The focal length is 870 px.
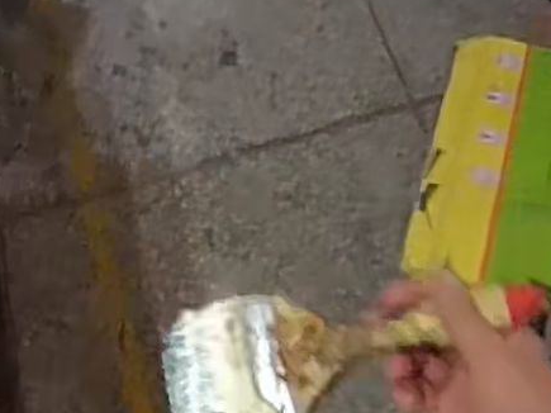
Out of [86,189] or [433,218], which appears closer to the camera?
[433,218]

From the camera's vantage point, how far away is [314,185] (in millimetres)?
1607

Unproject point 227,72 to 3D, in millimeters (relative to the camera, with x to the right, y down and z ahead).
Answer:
(-94, -260, 1690)

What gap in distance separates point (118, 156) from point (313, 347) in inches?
48.14

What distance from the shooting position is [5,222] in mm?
1547

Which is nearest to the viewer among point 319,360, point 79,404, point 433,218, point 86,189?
point 319,360

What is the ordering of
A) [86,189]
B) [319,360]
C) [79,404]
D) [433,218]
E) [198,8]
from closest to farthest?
1. [319,360]
2. [433,218]
3. [79,404]
4. [86,189]
5. [198,8]

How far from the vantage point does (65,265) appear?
1.529 meters

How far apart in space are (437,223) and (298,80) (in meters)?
0.831

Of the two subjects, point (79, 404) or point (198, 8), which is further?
point (198, 8)

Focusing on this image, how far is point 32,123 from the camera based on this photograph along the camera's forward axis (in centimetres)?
167.0

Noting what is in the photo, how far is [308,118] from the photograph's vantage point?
5.475ft

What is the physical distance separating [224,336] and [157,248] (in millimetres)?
1084

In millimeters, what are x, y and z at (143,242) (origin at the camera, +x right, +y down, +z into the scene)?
(-233, 64, 1540)

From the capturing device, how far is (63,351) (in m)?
1.473

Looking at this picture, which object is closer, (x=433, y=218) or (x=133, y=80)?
(x=433, y=218)

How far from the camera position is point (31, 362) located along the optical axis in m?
1.468

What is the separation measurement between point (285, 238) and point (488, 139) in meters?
0.657

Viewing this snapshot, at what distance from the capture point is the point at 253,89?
168.3cm

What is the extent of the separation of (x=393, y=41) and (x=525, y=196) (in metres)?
0.847

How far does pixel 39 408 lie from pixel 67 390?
5.3 centimetres

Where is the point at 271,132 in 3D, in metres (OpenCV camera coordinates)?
(-0.007, -0.141, 1.655)

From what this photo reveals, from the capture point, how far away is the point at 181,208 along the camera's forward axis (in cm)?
157.5
